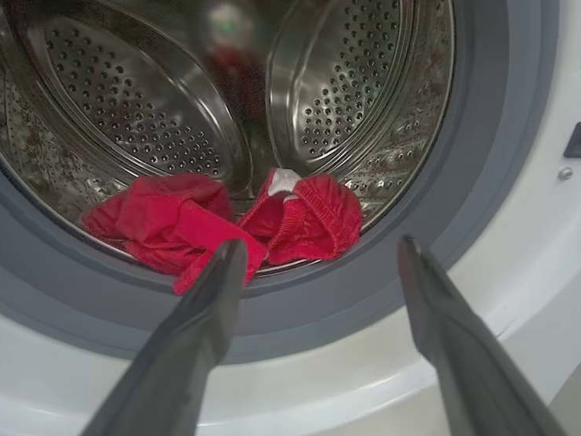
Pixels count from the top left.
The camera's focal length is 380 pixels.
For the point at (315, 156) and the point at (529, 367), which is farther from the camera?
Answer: Ranking the point at (315, 156) and the point at (529, 367) by depth, the farther comes out as the point at (315, 156).
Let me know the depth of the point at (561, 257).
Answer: Relative to the camera, the point at (561, 257) sits at a depth of 0.247 m.
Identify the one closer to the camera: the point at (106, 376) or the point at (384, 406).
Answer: Comparing the point at (106, 376) and the point at (384, 406), the smaller distance from the camera belongs to the point at (106, 376).
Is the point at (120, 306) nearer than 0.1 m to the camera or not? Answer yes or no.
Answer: No.
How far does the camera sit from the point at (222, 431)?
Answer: The point at (222, 431) has a depth from the camera of 0.297 m.
